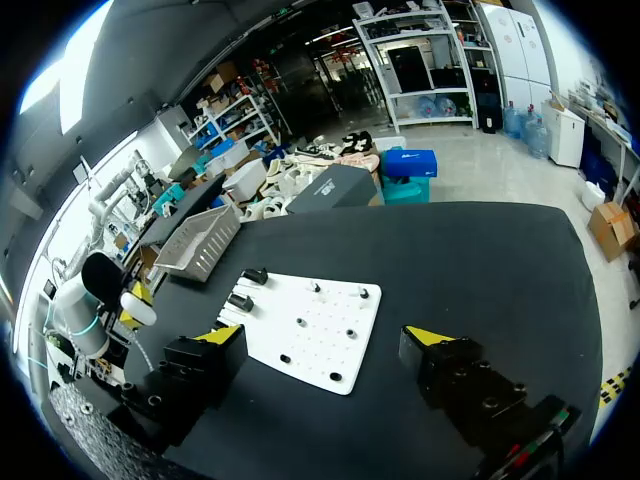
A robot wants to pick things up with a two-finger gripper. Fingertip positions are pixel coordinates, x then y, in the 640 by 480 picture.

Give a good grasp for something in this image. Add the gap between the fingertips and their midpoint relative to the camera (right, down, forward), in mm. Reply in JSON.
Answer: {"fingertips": [[250, 293], [263, 265]], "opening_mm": 65, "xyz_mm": [-130, 54, 394]}

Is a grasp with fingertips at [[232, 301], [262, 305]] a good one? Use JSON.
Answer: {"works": true}

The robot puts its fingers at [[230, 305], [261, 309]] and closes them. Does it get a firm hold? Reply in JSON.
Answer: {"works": true}

